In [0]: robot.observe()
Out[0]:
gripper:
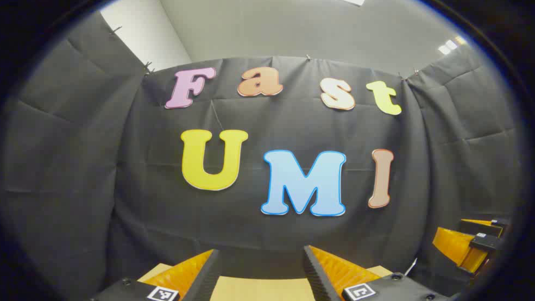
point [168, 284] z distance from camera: 6.1 centimetres
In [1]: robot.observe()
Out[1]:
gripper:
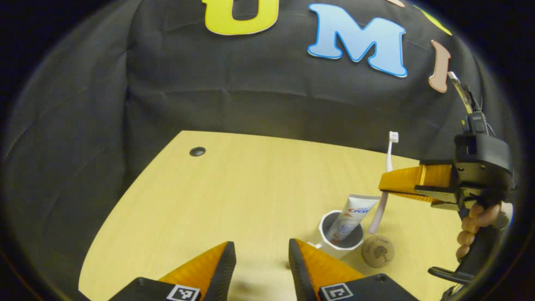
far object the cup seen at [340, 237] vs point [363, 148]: point [363, 148]
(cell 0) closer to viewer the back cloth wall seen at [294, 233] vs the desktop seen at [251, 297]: the desktop
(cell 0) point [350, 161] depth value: 79.8 centimetres
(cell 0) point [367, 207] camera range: 74.9 centimetres
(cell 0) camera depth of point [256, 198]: 76.3 centimetres
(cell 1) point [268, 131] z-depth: 76.1 centimetres
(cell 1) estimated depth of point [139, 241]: 26.0 centimetres
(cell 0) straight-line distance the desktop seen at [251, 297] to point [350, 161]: 85.0 centimetres
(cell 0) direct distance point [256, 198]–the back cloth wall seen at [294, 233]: 26.4 centimetres
